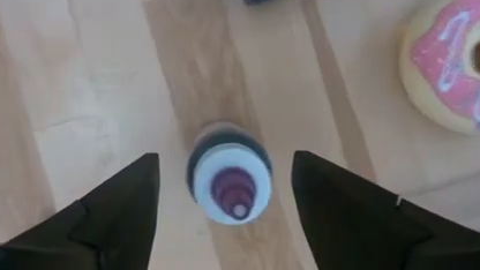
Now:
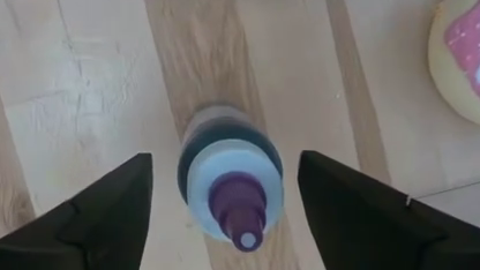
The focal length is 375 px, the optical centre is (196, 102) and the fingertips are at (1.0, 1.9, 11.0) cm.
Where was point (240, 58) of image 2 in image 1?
[237, 81]
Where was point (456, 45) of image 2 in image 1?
[420, 61]
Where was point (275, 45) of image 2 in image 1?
[267, 68]
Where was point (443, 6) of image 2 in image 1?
[409, 28]
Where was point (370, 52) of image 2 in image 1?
[350, 70]
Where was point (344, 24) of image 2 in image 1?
[325, 48]
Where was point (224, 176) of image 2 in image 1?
[226, 170]
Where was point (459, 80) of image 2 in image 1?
[426, 90]
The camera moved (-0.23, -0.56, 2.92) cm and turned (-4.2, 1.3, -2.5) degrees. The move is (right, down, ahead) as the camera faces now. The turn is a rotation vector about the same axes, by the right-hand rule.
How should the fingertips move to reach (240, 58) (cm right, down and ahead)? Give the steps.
Same point in image 1: (237, 81)
Lens distortion: small
Corrected for the turn = (237, 81) rotated by (4.2, -1.3, 2.5) degrees = (230, 55)
Shift in x = 230 − 240 = -10 px
Pixels from centre = 230 − 196 = 34 px
Depth = (focal length × move right − pixels from centre × move ahead) / shift = (375 × (-0.23) − 34 × 2.92) / (-10) = (-86.25 − 99.28) / (-10) = -185.53 / (-10) = 18.6 cm
Right of the camera = (x − centre x) × depth / focal length = (240 − 196) × 18.6 / 375 = 2.2 cm
Down from the camera = (y − centre y) × depth / focal length = (58 − 102) × 18.6 / 375 = -2.2 cm
From the fingertips = (right, down, depth) − fingertips = (2.2, -2.2, 18.6) − (1.0, 1.9, 11.0) = (1.2, -4.1, 7.6) cm
Would the fingertips close on that exact spot? no
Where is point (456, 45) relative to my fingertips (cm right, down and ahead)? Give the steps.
Same point in image 1: (420, 61)
Lens distortion: small
Corrected for the turn = (420, 61) rotated by (4.2, -1.3, 2.5) degrees = (413, 43)
Shift in x = 413 − 456 = -43 px
Pixels from centre = 413 − 196 = 217 px
Depth = (focal length × move right − pixels from centre × move ahead) / shift = (375 × (-0.23) − 217 × 2.92) / (-43) = (-86.25 − 633.64) / (-43) = -719.89 / (-43) = 16.7 cm
Right of the camera = (x − centre x) × depth / focal length = (456 − 196) × 16.7 / 375 = 11.6 cm
Down from the camera = (y − centre y) × depth / focal length = (45 − 102) × 16.7 / 375 = -2.5 cm
From the fingertips = (right, down, depth) − fingertips = (11.6, -2.5, 16.7) − (1.0, 1.9, 11.0) = (10.6, -4.4, 5.7) cm
Would the fingertips close on that exact spot? no
